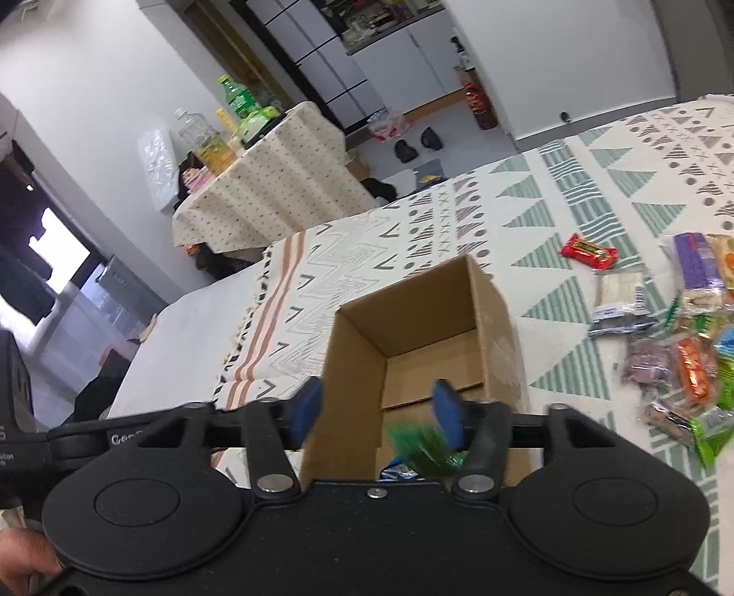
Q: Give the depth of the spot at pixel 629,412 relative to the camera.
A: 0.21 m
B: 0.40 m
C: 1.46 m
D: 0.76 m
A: A
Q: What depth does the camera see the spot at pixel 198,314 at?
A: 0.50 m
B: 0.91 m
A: B
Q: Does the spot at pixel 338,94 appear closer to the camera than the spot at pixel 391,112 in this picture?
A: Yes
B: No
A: B
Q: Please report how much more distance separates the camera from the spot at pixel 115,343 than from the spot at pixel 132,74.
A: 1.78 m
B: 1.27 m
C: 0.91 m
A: C
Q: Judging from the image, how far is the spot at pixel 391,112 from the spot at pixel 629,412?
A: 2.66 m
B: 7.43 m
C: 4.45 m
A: A
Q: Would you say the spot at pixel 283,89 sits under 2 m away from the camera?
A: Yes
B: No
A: B
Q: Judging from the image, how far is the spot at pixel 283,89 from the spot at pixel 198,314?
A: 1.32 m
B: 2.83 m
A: B
